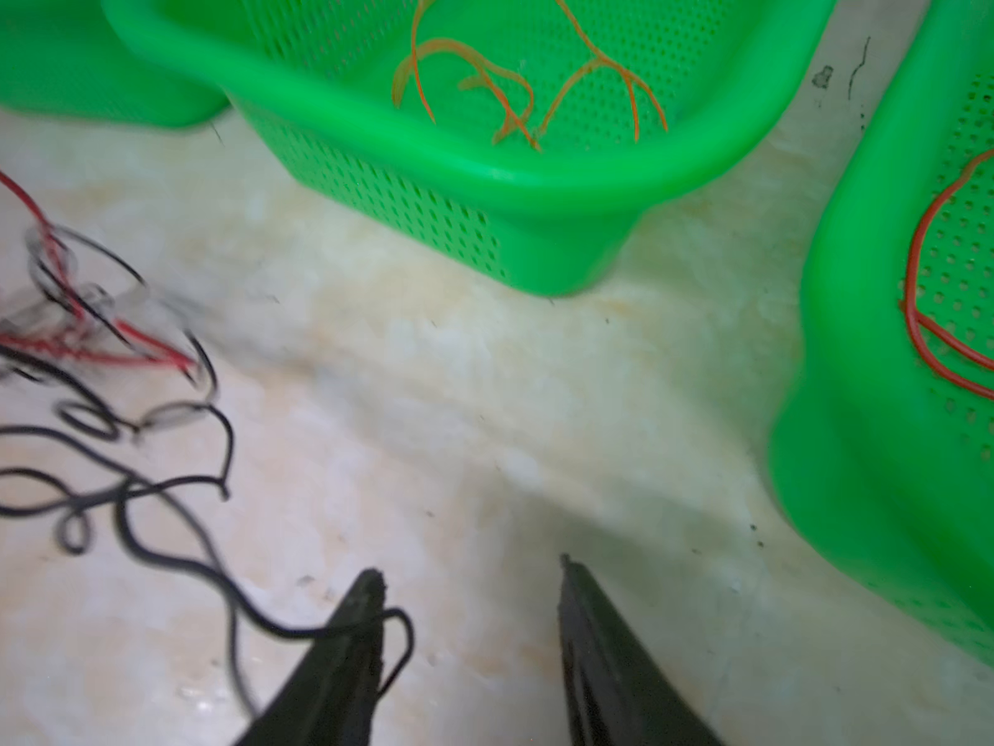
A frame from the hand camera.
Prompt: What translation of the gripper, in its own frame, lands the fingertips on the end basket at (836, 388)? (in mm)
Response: right: 67 mm, up: 51 mm, forward: 4 mm

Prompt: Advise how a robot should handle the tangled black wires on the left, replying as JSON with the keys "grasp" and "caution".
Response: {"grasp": "pinch a single loose strand and lift slowly", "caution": "avoid yanking, since the strands are tangled and may pull others along"}

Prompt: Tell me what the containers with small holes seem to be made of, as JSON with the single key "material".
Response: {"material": "plastic"}

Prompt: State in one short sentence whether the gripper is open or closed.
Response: The gripper is open.

